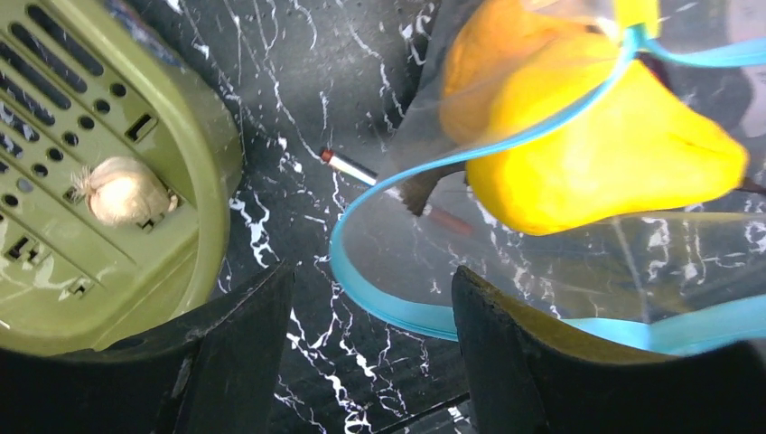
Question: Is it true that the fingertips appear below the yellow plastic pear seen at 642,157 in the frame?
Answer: Yes.

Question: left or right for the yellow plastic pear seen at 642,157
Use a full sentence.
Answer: Relative to the gripper, the yellow plastic pear seen at 642,157 is on the right.

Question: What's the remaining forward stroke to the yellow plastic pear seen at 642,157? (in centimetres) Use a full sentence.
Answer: Moving straight along its axis, the tool tip reaches the level of the yellow plastic pear seen at 642,157 after 2.7 cm.

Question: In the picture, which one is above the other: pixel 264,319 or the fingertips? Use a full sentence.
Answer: In the picture, the fingertips are above pixel 264,319.

